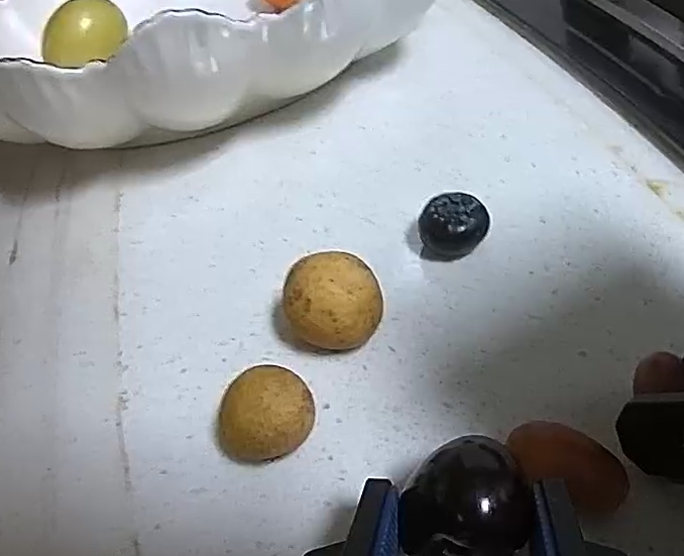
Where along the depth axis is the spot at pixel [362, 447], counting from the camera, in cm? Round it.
15cm
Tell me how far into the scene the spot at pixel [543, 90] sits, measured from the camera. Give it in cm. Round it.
25cm
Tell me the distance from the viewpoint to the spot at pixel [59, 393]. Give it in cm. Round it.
17cm
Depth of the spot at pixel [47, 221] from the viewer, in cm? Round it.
24cm
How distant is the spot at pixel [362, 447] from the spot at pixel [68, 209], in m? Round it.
0.17m
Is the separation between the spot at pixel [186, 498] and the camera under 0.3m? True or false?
true
